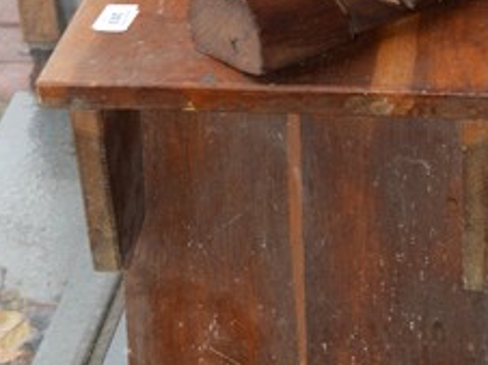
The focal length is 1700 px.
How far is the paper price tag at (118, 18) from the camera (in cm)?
168.2
